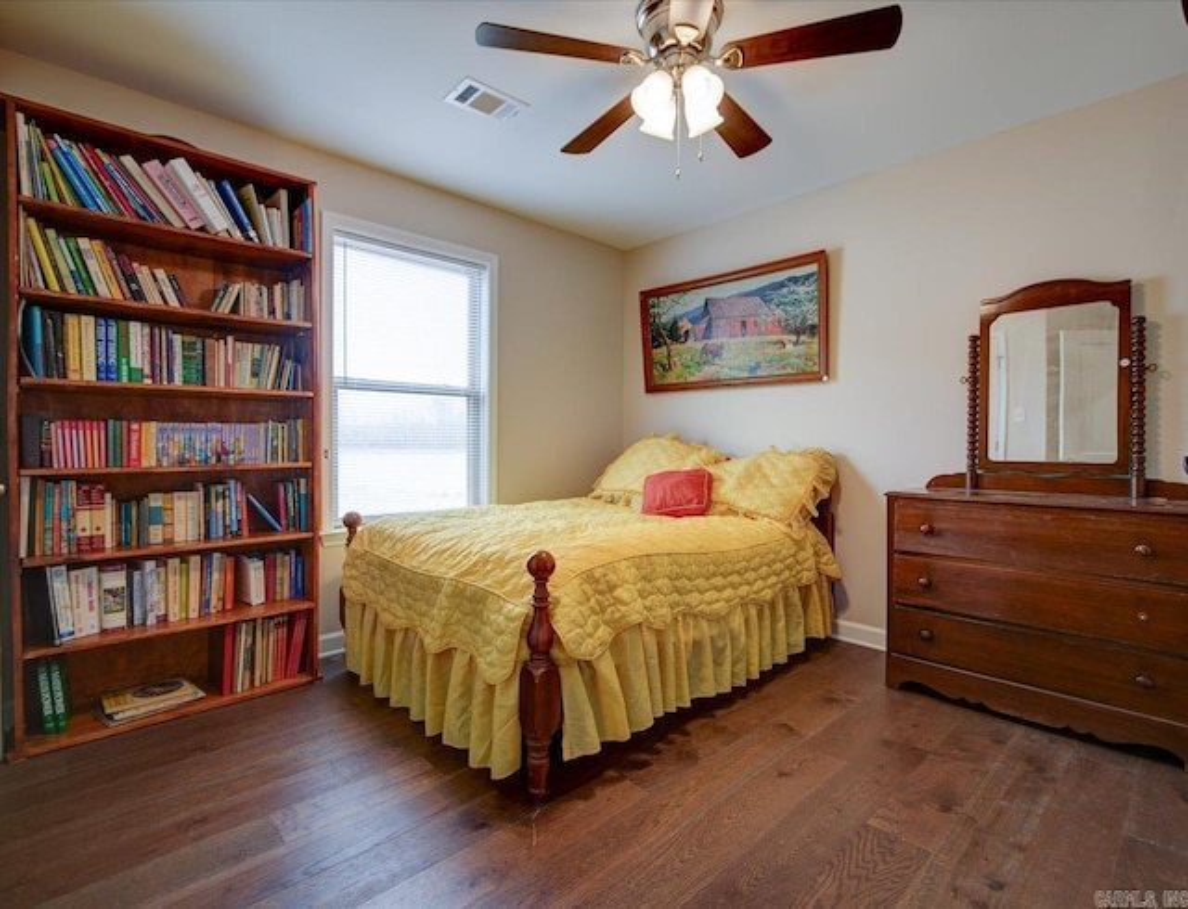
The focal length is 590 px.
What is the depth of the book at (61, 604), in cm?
210.7
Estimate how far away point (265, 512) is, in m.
2.61
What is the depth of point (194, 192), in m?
2.33
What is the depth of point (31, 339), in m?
2.04
